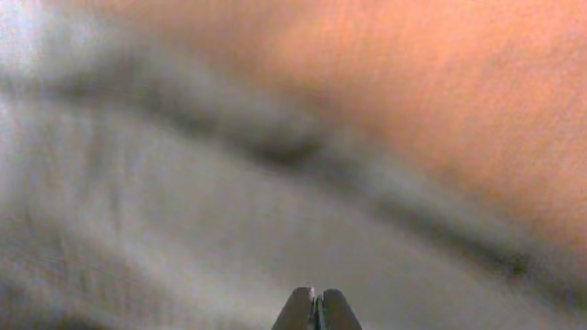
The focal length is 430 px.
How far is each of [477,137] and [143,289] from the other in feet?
0.604

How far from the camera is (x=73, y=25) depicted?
299 mm

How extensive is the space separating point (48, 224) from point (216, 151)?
12.7 centimetres

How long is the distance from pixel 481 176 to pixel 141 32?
21.5cm

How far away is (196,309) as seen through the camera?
0.718 ft

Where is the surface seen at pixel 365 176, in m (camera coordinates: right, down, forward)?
(0.033, 0.005, 0.194)

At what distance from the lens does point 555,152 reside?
163 mm

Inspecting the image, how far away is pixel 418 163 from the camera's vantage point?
0.185 m

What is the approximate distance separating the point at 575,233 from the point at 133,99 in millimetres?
237

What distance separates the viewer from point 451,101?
0.183m

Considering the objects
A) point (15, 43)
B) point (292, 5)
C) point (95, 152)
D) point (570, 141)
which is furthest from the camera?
point (15, 43)

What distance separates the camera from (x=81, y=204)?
0.266m

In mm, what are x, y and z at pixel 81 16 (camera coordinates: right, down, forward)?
(-144, -101, 297)

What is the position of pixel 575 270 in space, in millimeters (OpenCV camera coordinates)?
(104, 39, 154)

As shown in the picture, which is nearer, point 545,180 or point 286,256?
point 545,180

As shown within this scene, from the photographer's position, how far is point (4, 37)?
33.0 cm

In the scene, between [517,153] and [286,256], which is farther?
[286,256]

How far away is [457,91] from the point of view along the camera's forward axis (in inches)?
7.20

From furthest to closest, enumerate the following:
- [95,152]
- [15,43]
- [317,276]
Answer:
[15,43] → [95,152] → [317,276]

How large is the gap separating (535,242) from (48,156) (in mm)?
282

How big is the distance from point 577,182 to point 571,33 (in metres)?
0.061

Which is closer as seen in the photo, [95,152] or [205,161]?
[205,161]

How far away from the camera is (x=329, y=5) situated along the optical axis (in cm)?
21.7
